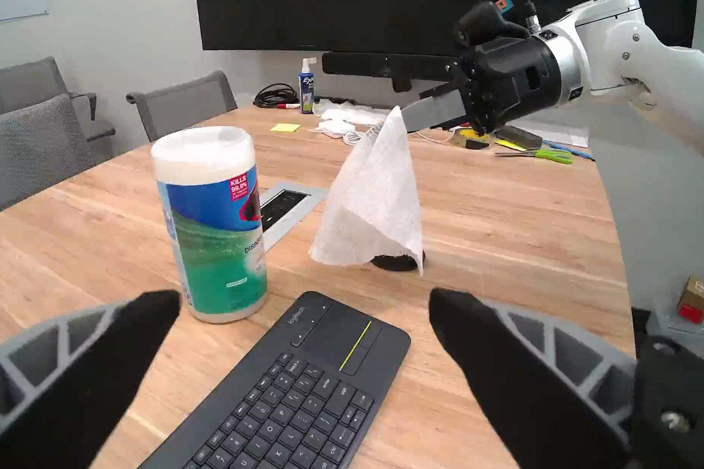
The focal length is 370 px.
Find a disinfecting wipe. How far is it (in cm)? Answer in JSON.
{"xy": [203, 166], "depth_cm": 34.6}
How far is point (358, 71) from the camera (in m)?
1.240
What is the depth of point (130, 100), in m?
1.103
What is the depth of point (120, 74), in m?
2.059
